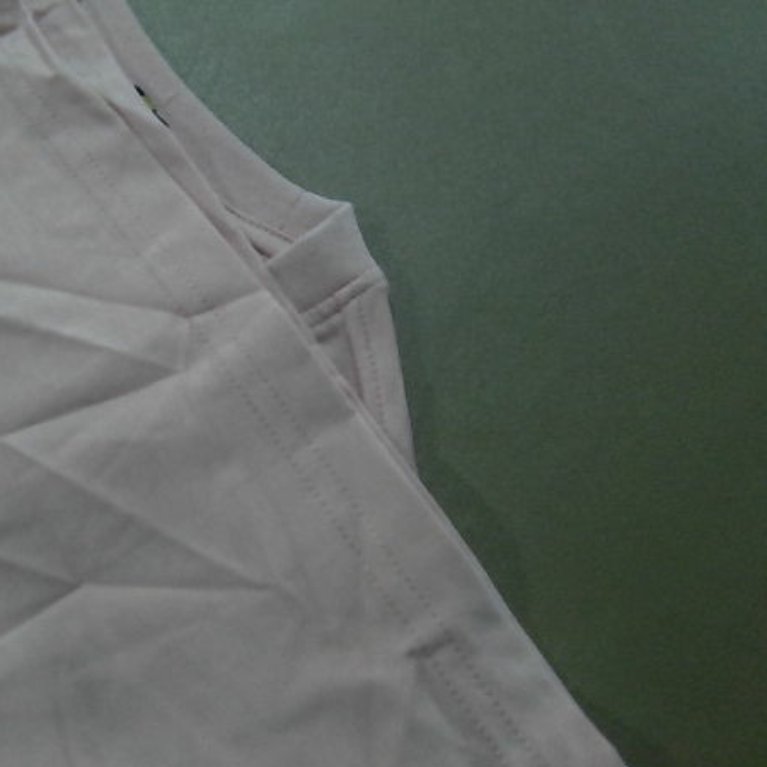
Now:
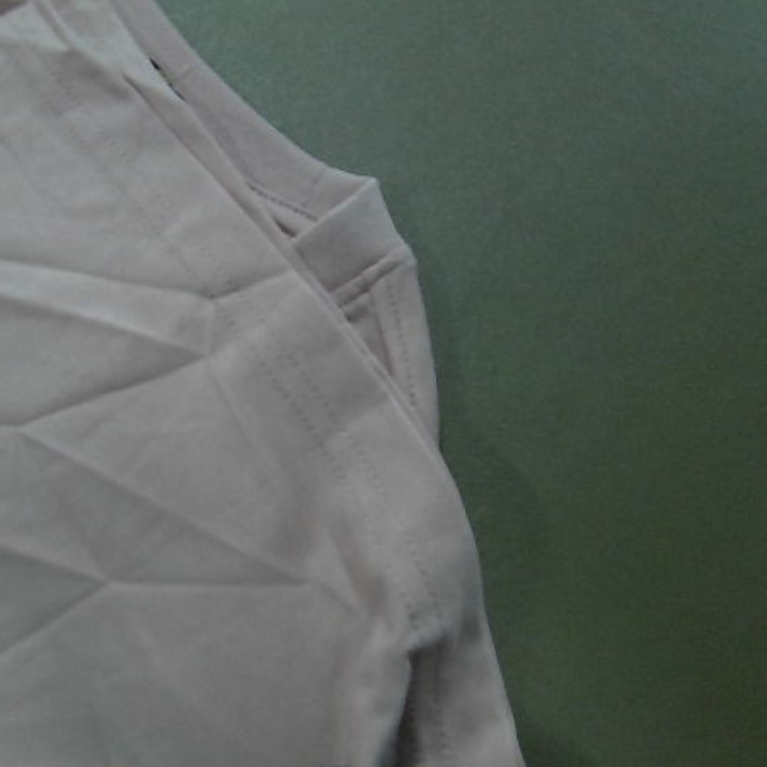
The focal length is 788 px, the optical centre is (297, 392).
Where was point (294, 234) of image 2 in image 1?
[269, 255]
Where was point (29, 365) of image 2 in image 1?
[10, 378]
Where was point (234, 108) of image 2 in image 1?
[214, 130]
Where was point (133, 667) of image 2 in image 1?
[99, 671]
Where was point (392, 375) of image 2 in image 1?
[360, 394]
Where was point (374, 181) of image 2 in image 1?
[348, 206]
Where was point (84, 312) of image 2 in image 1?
[63, 327]
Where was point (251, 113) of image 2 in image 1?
[230, 135]
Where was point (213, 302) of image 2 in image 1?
[188, 320]
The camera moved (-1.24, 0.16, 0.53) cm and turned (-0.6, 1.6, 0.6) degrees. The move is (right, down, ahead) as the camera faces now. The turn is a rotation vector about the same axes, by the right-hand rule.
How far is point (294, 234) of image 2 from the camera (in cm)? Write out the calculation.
Same point in image 1: (269, 255)
Lens distortion: small
Without the rotation = (269, 255) rotated by (0.6, -1.6, -0.6) degrees = (245, 247)
Disparity in x = 245 - 294 = -49 px
Pixels from centre = 245 - 297 = -52 px
Depth = (focal length · move right - pixels from centre · move ahead) / disparity = (788 · (-1.24) - (-52) · 0.53) / (-49) = (-977.12 - (-27.56)) / (-49) = -949.56 / (-49) = 19.4 cm
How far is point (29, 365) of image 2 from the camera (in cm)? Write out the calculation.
Same point in image 1: (10, 378)
Lens distortion: small
Without the rotation = (10, 378) rotated by (0.6, -1.6, -0.6) degrees = (-15, 373)
Disparity in x = -15 - 29 = -44 px
Pixels from centre = -15 - 297 = -312 px
Depth = (focal length · move right - pixels from centre · move ahead) / disparity = (788 · (-1.24) - (-312) · 0.53) / (-44) = (-977.12 - (-165.36)) / (-44) = -811.76 / (-44) = 18.4 cm
